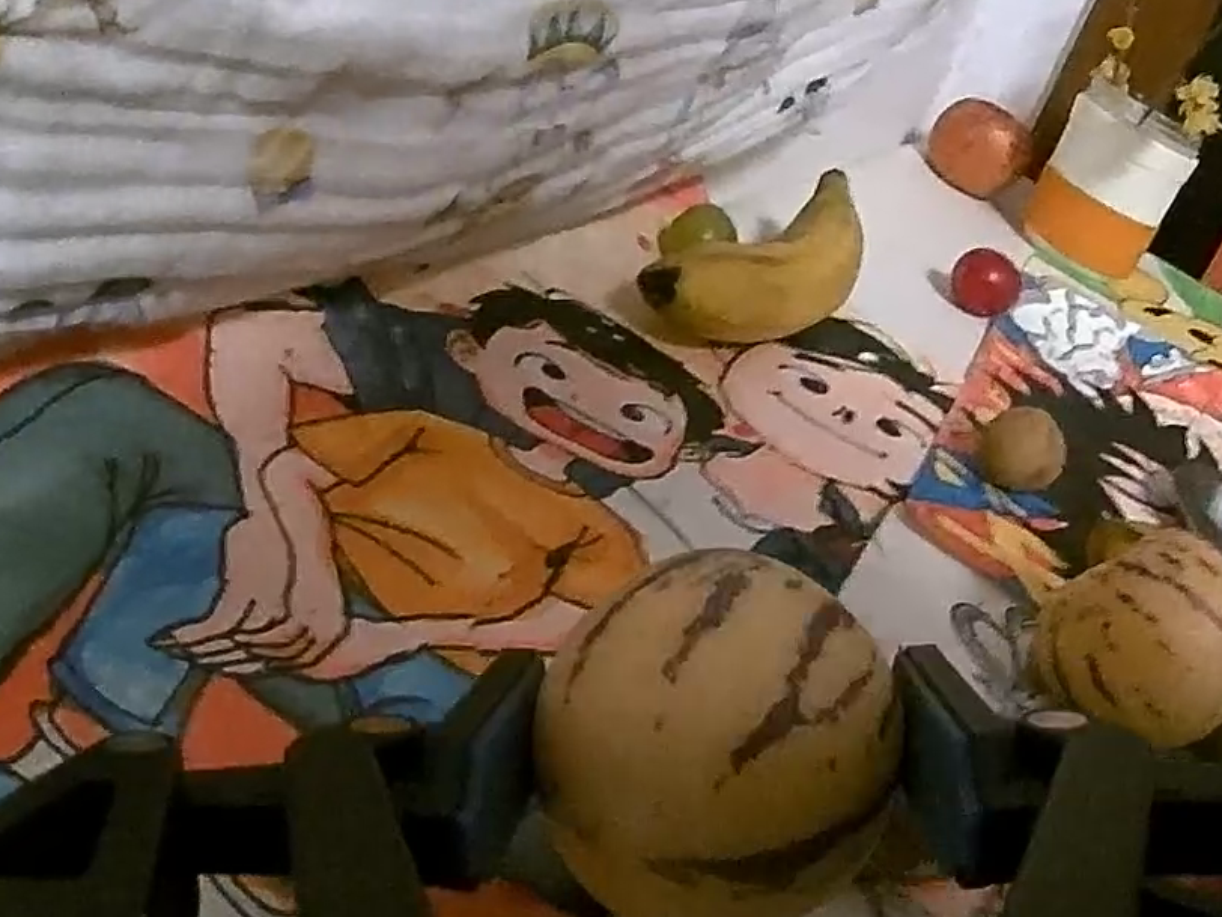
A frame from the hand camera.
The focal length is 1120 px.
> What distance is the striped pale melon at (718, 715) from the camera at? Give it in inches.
4.8
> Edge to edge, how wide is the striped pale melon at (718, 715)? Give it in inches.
1.8
